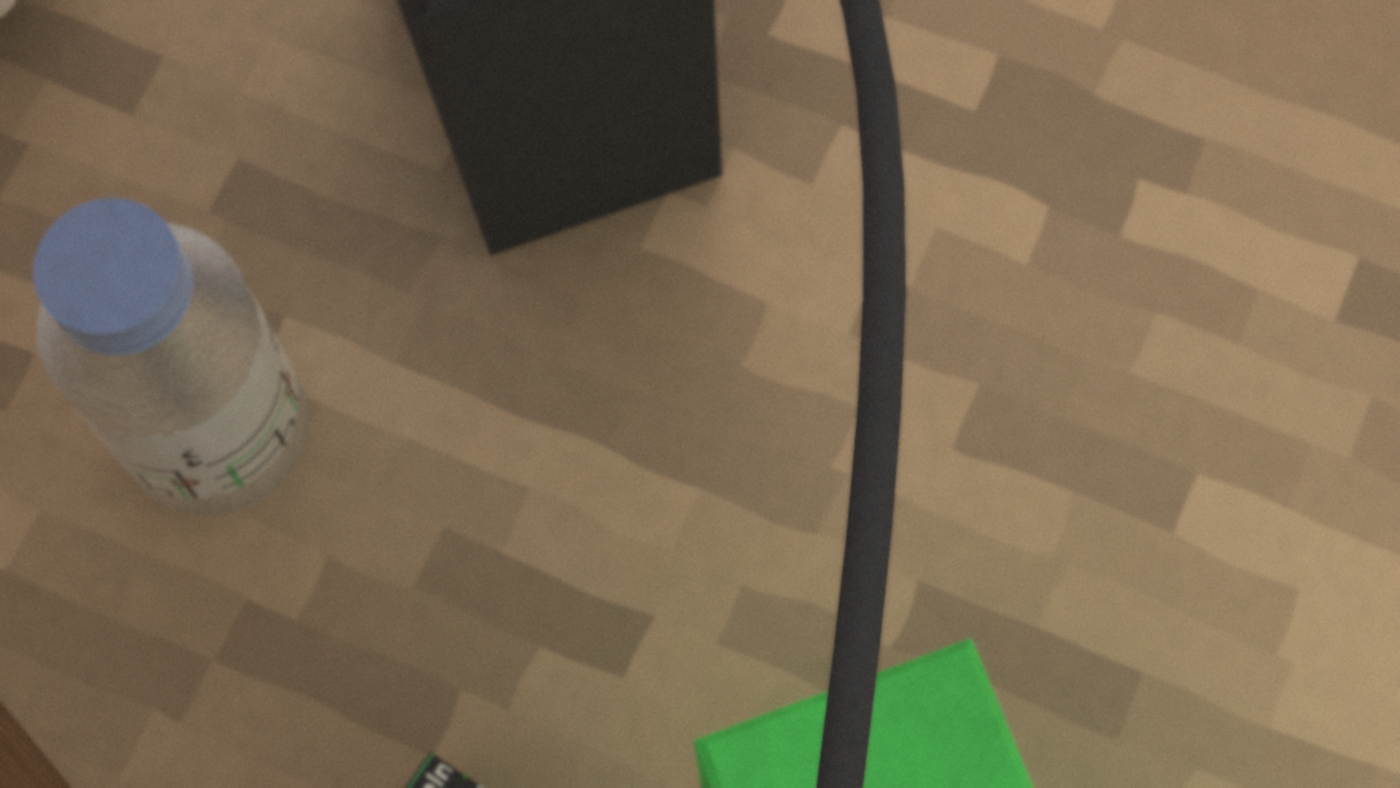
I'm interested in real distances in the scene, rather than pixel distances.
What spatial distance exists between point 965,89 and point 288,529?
0.203 meters

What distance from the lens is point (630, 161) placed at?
58.6 centimetres

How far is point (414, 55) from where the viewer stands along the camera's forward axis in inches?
24.77

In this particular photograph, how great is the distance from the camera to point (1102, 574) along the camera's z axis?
57.9 centimetres

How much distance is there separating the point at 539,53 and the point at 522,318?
100 mm

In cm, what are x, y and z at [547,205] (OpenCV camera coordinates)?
(-3.7, -4.6, 59.3)

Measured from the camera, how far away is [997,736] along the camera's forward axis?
18.38 inches

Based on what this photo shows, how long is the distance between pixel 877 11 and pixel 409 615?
23.5cm

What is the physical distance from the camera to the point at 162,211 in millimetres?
617

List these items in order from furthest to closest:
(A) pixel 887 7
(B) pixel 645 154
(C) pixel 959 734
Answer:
(A) pixel 887 7
(B) pixel 645 154
(C) pixel 959 734

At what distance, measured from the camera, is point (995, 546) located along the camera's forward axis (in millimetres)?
582

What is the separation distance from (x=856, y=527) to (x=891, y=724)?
12.9 cm

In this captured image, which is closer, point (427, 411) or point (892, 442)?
point (892, 442)

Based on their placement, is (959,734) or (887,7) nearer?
(959,734)

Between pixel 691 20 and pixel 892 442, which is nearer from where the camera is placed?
pixel 892 442

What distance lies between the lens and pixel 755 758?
18.37 inches

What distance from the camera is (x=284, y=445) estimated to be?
1.899ft

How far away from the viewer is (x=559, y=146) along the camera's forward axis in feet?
1.855

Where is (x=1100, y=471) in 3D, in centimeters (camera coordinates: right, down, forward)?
(9.6, 1.9, 58.7)

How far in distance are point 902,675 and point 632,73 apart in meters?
0.156

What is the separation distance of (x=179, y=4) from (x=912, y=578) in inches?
9.56

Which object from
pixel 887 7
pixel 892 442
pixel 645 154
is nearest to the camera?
pixel 892 442

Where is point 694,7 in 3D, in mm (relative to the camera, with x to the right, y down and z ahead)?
(-1, -83, 527)
